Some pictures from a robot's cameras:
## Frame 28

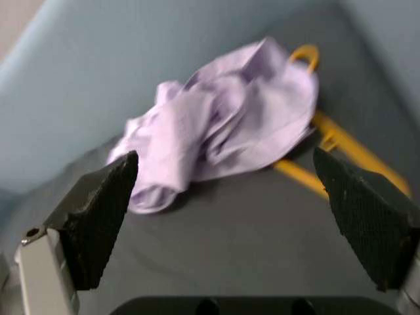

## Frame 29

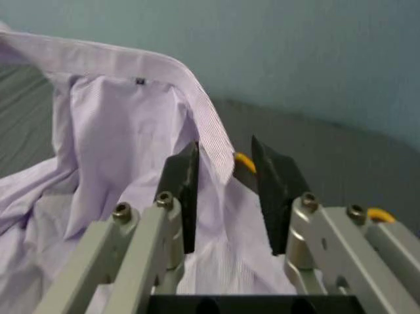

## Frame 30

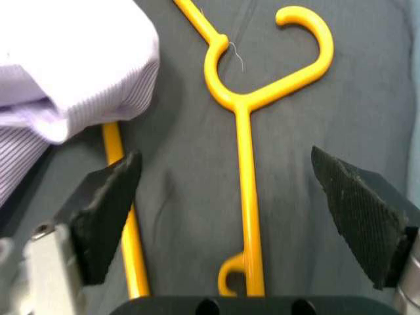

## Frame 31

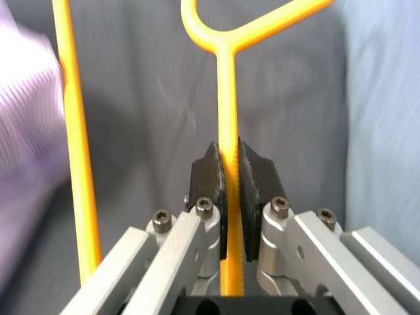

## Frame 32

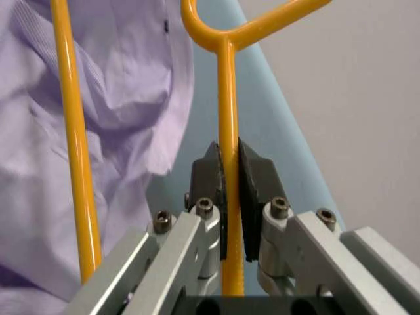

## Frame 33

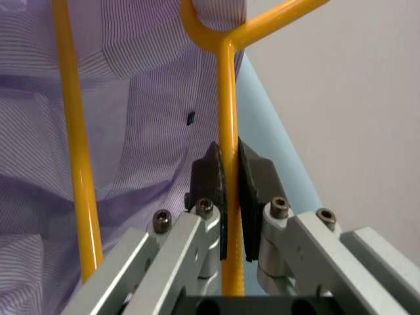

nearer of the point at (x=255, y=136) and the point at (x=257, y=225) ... the point at (x=257, y=225)
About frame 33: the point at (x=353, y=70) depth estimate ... 0.57m
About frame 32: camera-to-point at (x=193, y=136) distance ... 0.59m
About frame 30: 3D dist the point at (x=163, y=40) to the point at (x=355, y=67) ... 0.17m
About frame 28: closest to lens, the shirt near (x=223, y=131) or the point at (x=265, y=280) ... the point at (x=265, y=280)
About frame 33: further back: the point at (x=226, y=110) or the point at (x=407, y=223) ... the point at (x=407, y=223)
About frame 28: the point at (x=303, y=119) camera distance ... 0.35m
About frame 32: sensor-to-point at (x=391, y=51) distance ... 0.59m
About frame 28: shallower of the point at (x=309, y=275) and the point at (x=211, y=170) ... the point at (x=309, y=275)
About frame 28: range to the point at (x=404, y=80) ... 0.31m
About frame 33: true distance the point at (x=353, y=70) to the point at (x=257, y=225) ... 0.65m
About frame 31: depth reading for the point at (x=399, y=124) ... 0.16m
